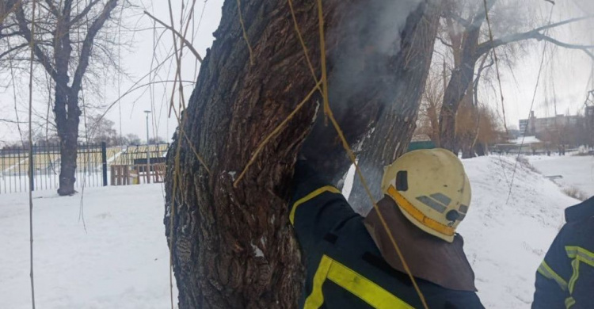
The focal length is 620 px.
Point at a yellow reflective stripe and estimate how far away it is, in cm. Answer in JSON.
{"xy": [363, 288], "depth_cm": 178.6}
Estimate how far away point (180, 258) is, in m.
2.269
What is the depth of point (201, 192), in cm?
214.6
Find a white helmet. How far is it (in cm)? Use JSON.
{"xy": [429, 190], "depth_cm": 180.0}
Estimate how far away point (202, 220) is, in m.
2.168
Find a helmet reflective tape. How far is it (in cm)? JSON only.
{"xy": [419, 214], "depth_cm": 180.1}
